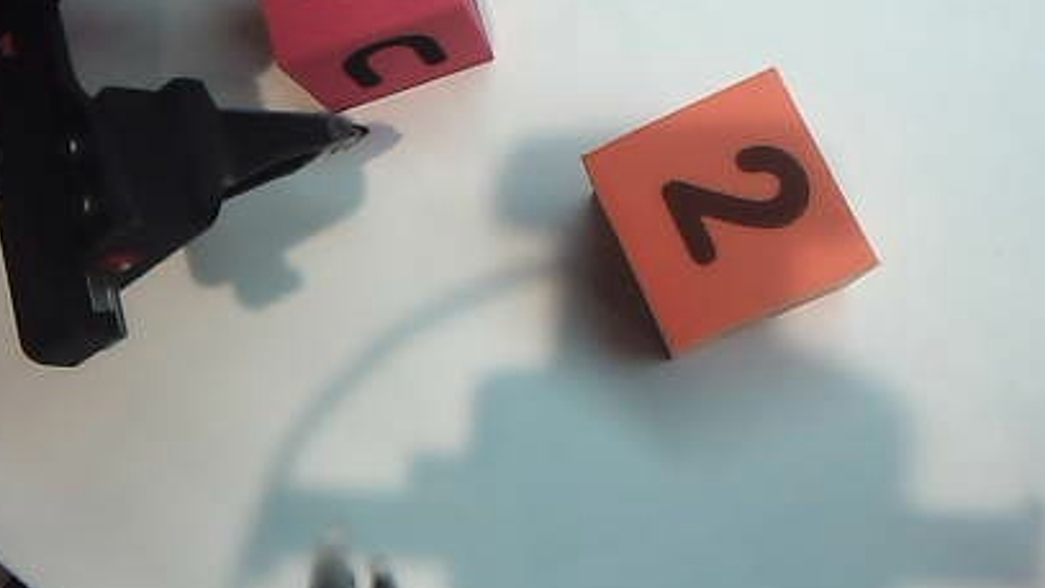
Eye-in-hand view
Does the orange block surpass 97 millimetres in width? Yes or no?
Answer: no
